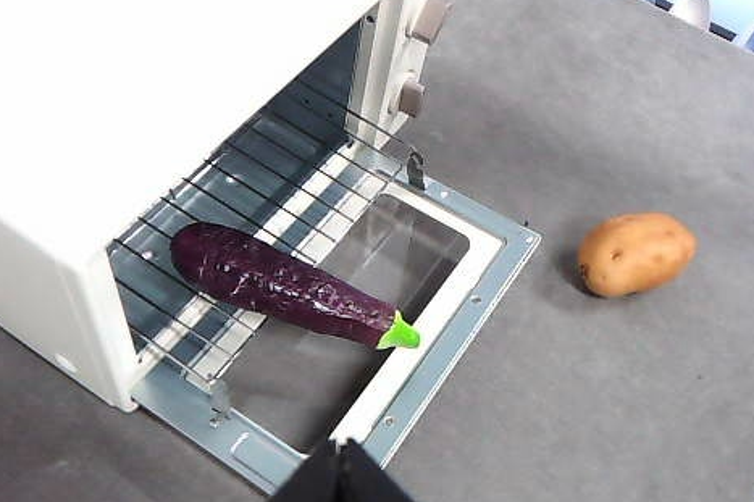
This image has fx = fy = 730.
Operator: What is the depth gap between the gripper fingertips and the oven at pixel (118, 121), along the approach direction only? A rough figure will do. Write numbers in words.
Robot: Twenty-eight centimetres
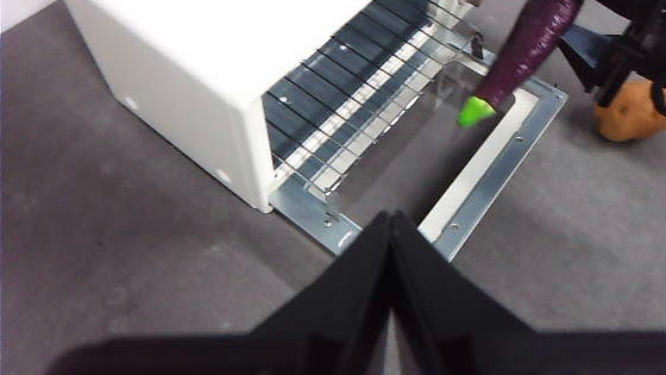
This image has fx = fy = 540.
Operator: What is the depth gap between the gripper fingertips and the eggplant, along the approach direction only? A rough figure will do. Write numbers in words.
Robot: Thirty-five centimetres
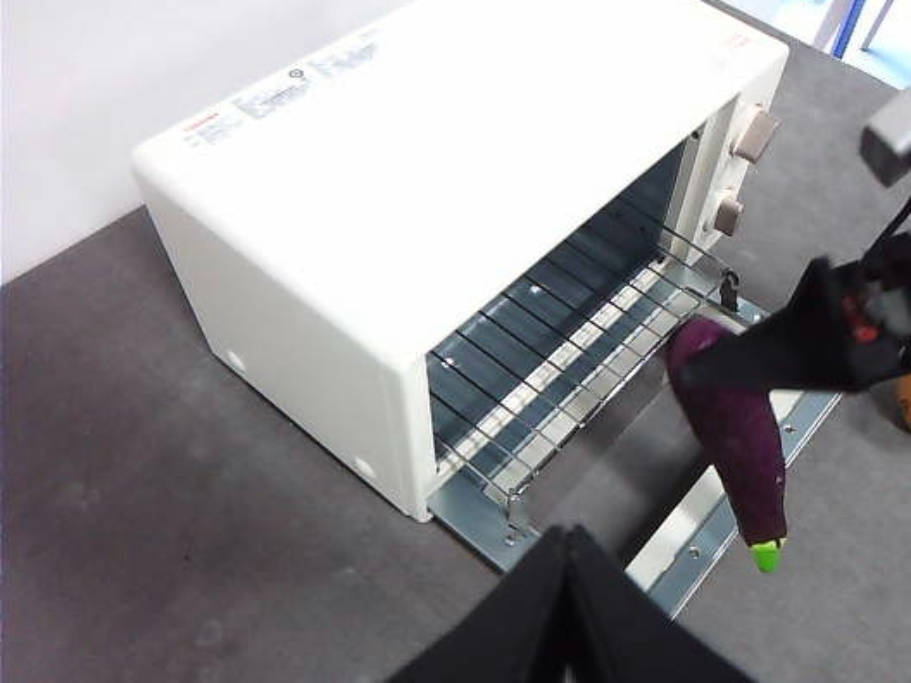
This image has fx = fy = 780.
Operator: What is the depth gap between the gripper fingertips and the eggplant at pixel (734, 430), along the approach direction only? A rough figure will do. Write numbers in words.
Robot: Twenty-six centimetres
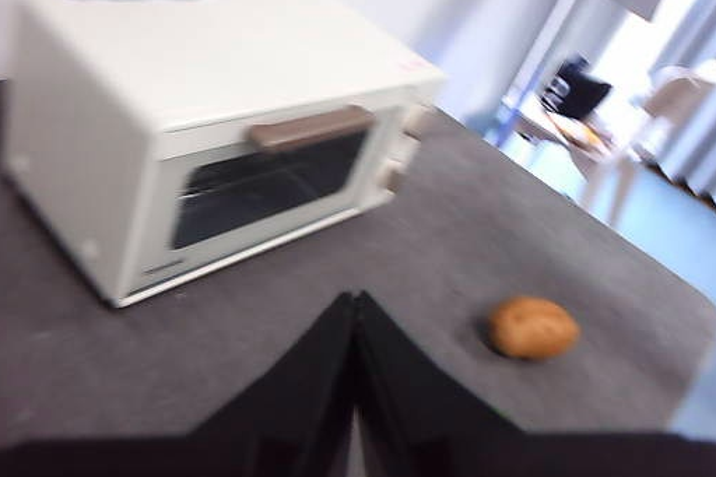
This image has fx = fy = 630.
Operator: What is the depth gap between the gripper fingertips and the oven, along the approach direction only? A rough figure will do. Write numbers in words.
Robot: Thirty-four centimetres
